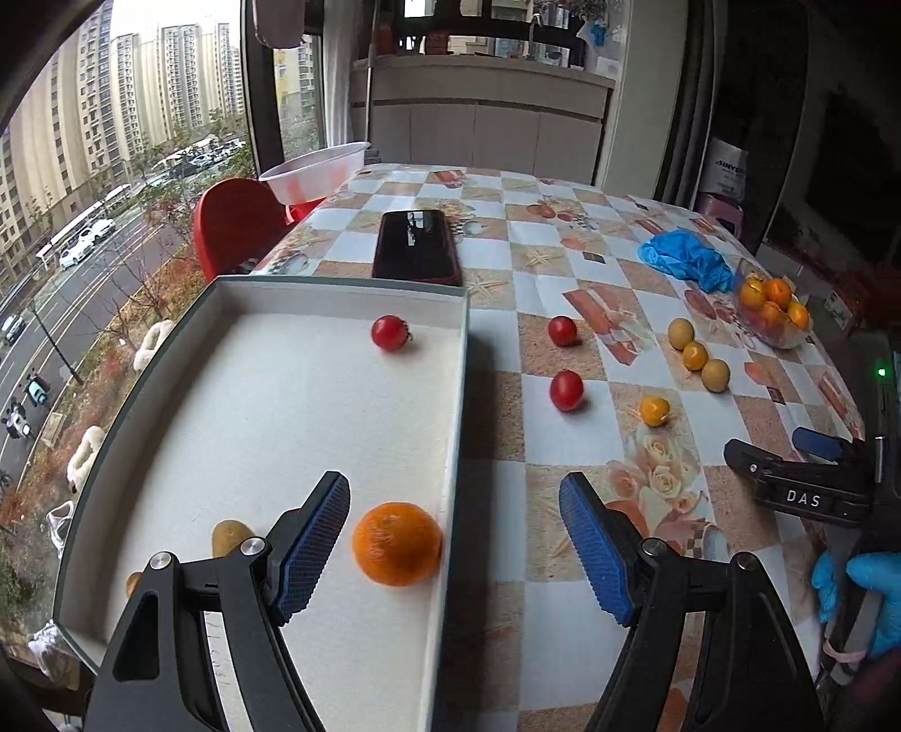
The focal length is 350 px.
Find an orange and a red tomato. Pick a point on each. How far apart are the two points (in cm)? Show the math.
Orange: at (397, 544), depth ≈ 12.2 cm
Red tomato: at (390, 333), depth ≈ 22.5 cm
Offset across the image ≈ 9.8 cm
Depth offset = 22.5 − 12.2 = 10.3 cm
Distance = √(offset across the image² + depth offset²) = √(9.8² + 10.3²) = 14.2 cm
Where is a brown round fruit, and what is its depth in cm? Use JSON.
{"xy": [231, 535], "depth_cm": 11.9}
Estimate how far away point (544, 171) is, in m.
1.366
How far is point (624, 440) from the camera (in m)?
0.197
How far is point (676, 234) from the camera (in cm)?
35.1
